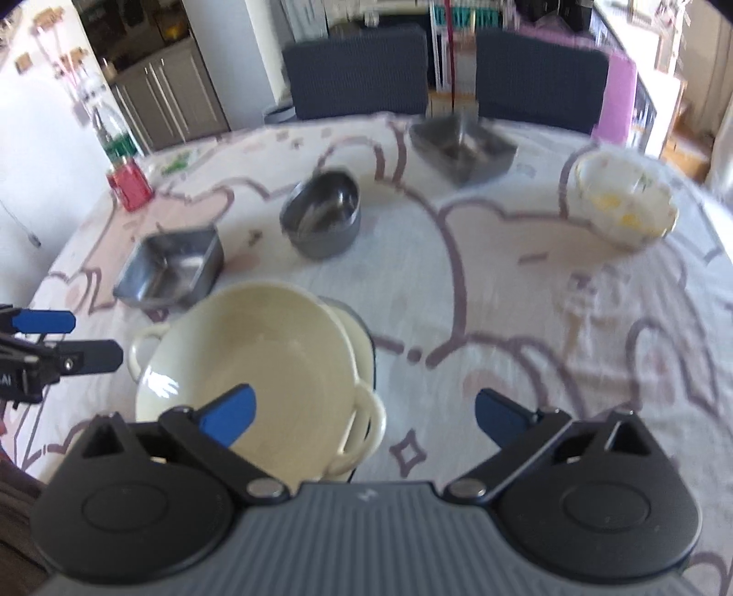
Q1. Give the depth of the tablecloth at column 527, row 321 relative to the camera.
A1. 29.4 centimeters

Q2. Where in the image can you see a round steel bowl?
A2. column 323, row 213

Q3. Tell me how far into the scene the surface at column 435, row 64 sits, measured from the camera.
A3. 153.5 centimeters

